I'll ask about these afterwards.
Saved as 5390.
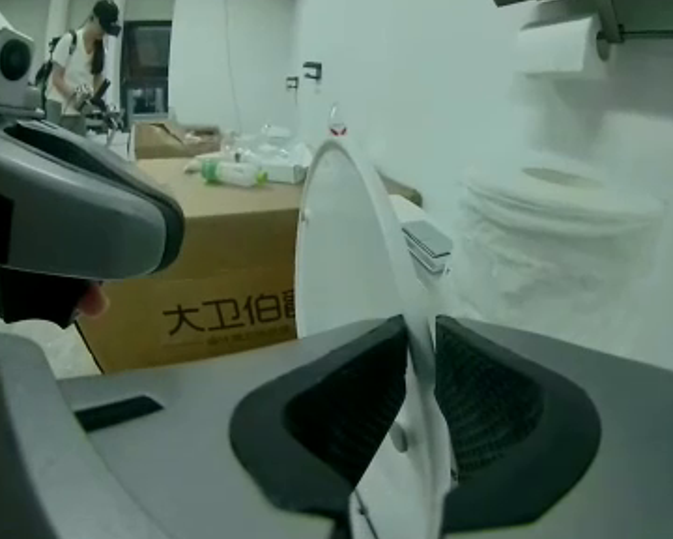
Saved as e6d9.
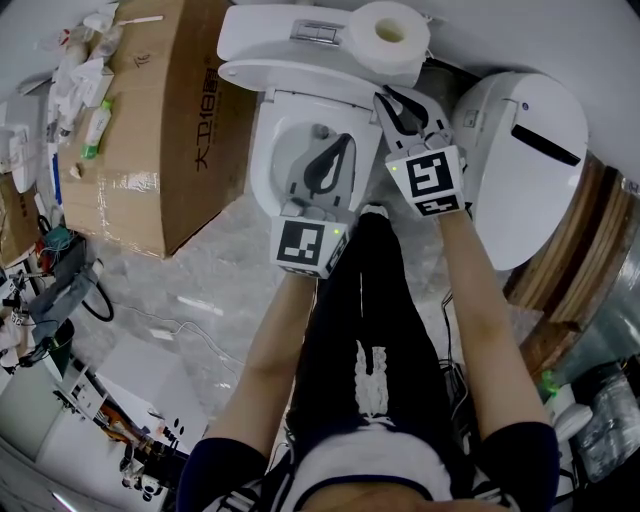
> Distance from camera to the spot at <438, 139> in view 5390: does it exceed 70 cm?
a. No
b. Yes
a
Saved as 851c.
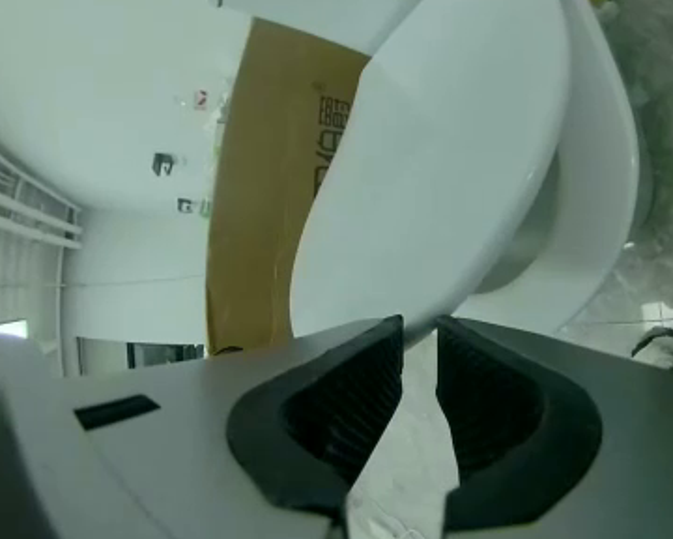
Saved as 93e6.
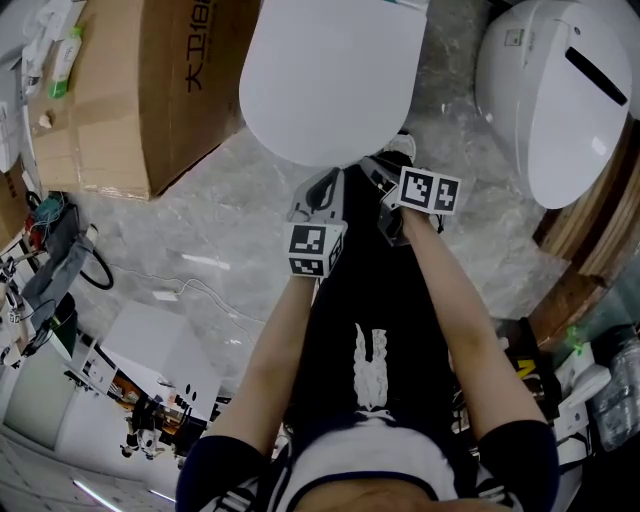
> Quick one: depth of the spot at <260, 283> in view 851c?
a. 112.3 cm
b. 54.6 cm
b
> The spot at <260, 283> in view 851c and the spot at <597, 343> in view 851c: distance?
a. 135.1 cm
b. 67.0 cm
b
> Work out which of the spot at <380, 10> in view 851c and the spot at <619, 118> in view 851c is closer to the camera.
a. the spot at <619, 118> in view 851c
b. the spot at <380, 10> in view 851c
a
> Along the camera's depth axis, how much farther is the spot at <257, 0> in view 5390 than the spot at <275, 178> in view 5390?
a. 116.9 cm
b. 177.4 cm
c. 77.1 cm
b
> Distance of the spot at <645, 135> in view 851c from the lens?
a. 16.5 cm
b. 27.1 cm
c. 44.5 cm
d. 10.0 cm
b
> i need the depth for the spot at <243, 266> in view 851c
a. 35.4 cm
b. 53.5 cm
b
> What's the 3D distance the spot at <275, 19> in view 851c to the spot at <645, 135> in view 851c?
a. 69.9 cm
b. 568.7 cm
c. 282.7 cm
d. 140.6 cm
a
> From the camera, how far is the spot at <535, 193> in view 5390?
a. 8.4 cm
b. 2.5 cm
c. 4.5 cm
a
